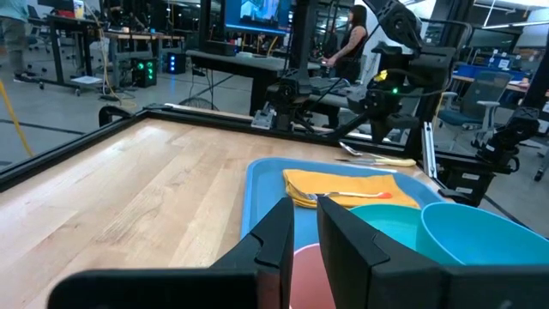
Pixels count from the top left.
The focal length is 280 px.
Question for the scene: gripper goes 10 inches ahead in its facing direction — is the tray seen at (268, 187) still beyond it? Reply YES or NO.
YES
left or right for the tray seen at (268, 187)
left
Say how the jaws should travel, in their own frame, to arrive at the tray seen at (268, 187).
1.1 inches to the left, 6.3 inches down, 13.6 inches forward
